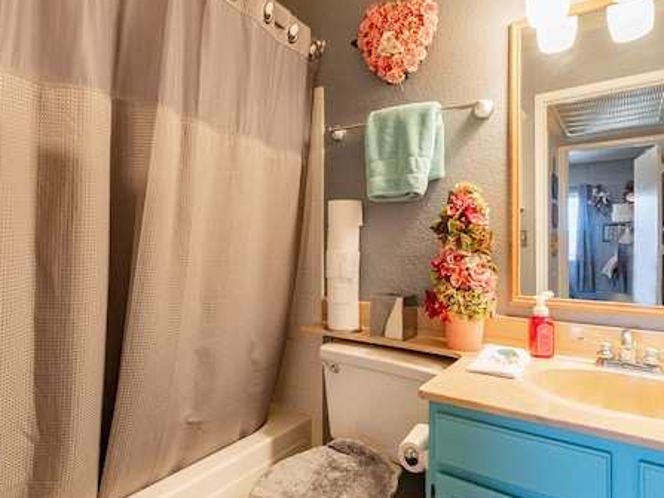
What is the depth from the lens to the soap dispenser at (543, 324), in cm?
113.5
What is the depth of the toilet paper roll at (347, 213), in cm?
148.9
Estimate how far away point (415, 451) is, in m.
1.044
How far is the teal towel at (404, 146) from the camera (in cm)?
137.7
